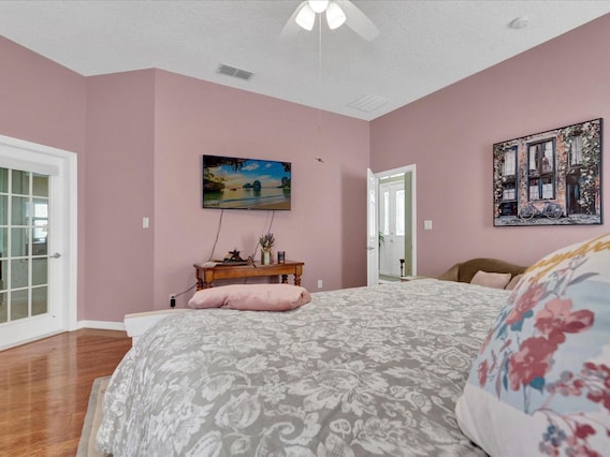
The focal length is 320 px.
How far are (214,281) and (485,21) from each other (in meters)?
3.65

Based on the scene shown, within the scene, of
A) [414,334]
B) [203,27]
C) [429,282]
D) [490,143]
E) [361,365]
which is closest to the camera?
[361,365]

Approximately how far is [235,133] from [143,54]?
1.20 metres

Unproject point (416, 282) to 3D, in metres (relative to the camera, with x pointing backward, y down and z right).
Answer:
(-2.25, 0.39, 0.80)

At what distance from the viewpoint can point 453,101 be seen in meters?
3.66

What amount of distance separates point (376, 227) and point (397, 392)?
156 inches

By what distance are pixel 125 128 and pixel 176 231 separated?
128 cm

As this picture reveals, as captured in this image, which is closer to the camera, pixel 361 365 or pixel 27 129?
pixel 361 365

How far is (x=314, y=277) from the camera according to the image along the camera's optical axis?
4439 mm

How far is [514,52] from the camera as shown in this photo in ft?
9.88

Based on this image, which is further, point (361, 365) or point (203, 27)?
point (203, 27)

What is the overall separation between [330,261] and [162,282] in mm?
2201

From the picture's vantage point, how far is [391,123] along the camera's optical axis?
14.9 ft

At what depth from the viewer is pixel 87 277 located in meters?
3.69

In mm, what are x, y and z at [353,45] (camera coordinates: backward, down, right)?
(-2981, -1724, 463)

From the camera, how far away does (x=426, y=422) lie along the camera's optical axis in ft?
1.94

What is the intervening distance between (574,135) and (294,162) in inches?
117

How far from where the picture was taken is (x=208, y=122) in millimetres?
3821

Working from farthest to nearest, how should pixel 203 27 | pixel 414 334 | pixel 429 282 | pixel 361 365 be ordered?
pixel 203 27 → pixel 429 282 → pixel 414 334 → pixel 361 365

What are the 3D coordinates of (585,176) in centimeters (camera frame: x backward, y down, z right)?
(-253, -43, 230)

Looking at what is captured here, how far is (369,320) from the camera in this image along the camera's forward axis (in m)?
1.30

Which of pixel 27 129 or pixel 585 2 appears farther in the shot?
pixel 27 129

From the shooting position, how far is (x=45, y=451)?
161 cm
